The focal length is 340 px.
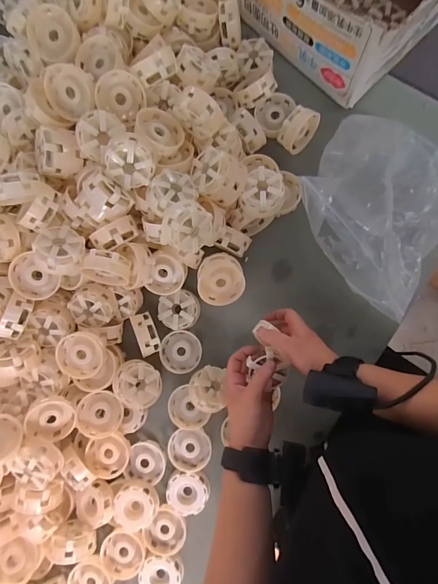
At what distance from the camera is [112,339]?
20.95 inches

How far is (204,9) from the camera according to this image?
0.565 meters

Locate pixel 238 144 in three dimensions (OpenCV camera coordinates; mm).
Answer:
(30, -224, 508)

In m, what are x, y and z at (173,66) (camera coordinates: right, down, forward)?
(-0.065, -0.320, 0.477)

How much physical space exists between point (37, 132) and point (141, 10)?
248 millimetres

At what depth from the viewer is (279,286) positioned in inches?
22.04

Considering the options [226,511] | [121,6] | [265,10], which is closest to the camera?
[226,511]

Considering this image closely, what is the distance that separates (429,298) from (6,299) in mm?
1231

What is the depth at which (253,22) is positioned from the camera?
1.867 ft

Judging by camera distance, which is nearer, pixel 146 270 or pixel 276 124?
pixel 146 270

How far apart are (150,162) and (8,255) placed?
0.792 feet

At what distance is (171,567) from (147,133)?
0.643m

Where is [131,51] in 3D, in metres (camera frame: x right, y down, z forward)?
(-0.139, -0.385, 0.535)

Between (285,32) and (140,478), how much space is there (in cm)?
74.5

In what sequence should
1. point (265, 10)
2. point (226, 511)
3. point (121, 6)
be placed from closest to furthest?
point (226, 511), point (121, 6), point (265, 10)

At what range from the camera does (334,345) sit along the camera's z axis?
21.82 inches

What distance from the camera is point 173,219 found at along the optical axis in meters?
0.435

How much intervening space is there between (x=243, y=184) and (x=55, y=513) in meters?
0.567

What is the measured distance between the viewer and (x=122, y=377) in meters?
0.496

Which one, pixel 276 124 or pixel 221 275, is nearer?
pixel 221 275

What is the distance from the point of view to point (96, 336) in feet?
1.630

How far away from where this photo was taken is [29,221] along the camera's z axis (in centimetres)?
45.5

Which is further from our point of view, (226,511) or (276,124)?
(276,124)
